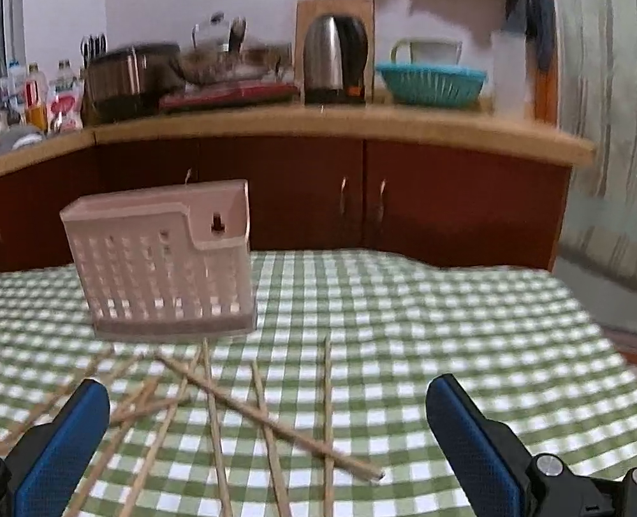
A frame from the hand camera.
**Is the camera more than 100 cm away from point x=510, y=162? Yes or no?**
no

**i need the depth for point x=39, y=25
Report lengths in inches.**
approx. 41.2 in

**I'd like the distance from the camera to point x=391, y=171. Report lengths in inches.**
approx. 26.5 in

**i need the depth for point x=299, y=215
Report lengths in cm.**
approx. 77.4 cm

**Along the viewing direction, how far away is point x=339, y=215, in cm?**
approx. 74.4 cm

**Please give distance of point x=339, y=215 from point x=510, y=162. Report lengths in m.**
approx. 0.334 m

